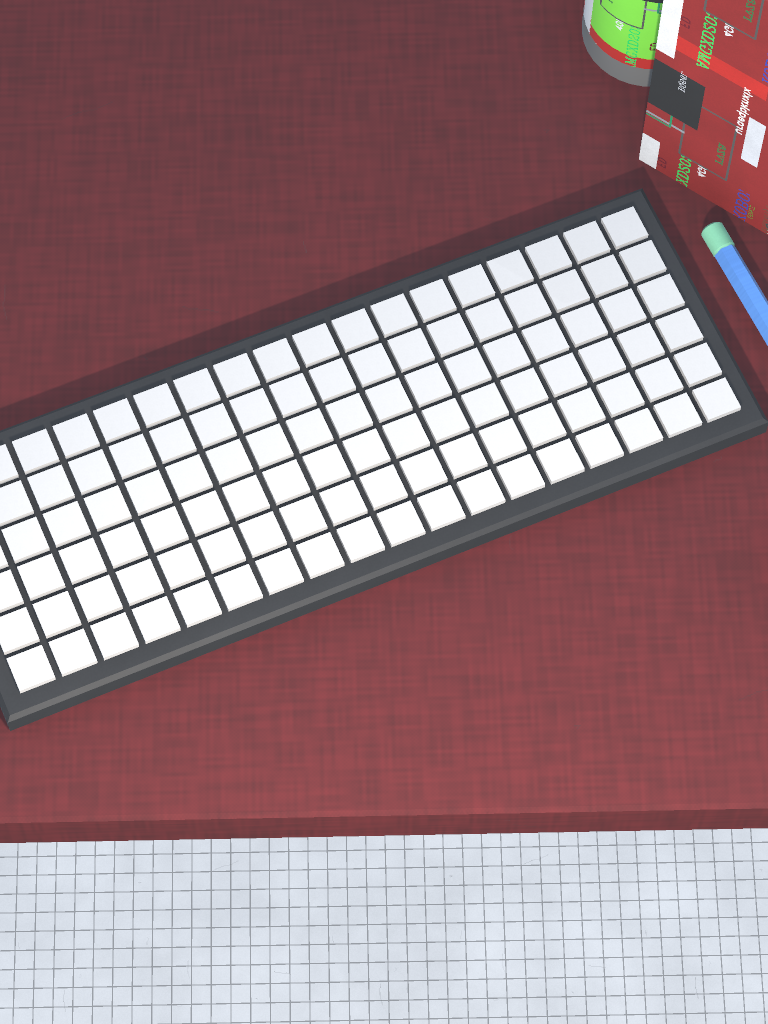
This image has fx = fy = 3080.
Input: How far into the scene is the keyboard near x=352, y=450, counting from the camera?
Output: 1.35 meters.
Input: Need depth of the surface at x=445, y=428 from the camera.
Output: 1.35 meters.
Input: In this picture, how far from the camera is the surface at x=669, y=308?
Output: 1.38 meters.
Input: Any idea how far the keyboard near x=352, y=450 is from the surface at x=669, y=308?
Output: 0.16 meters.
Input: What's the distance from my viewpoint to the surface at x=552, y=269?
Output: 1.39 meters.
Input: From this vantage point, how far off is the surface at x=353, y=305?
Output: 1.38 meters.
